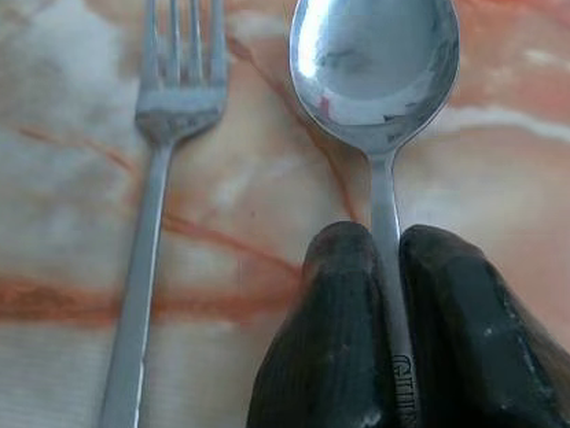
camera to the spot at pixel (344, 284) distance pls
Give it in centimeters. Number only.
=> 8.4
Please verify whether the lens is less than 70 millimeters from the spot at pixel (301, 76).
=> No.
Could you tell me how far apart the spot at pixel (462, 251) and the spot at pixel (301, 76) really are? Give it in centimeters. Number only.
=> 6.6
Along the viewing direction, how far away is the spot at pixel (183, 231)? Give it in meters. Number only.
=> 0.116
